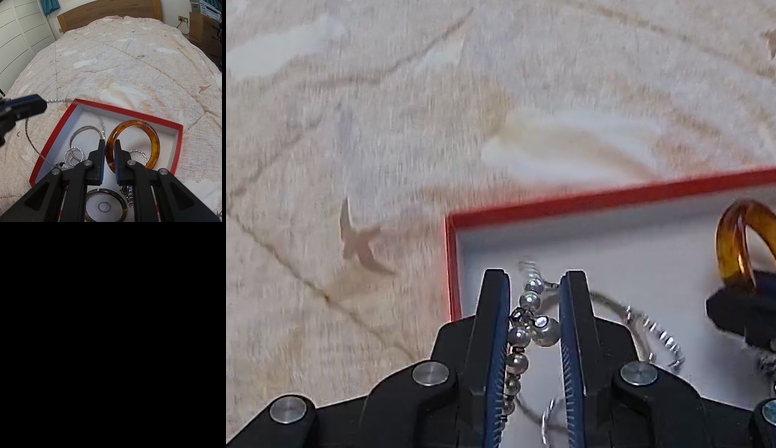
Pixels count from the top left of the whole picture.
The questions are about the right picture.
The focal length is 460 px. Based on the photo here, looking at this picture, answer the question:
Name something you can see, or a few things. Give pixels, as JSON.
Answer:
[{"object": "thin twisted silver chain", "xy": [524, 331]}]

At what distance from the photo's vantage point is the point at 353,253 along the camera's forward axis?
23.3cm

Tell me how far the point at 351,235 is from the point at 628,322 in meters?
0.147

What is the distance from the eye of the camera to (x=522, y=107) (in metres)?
0.281

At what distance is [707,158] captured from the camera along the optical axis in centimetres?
26.0

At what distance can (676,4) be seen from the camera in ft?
1.145

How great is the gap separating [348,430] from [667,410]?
5.6cm

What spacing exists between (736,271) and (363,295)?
17.5cm

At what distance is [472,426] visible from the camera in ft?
0.248

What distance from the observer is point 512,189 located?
256 mm

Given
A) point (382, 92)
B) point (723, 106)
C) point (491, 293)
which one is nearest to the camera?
point (491, 293)

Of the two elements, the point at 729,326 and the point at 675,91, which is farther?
the point at 675,91

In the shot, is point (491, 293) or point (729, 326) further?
point (729, 326)

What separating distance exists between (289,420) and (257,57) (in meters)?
0.361

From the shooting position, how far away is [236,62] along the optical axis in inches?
13.26

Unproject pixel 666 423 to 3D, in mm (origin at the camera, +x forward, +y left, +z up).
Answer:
(68, -26, -34)

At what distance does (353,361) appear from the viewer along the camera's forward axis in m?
0.211

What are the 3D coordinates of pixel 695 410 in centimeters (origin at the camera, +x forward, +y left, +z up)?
(7.0, -3.2, -3.3)
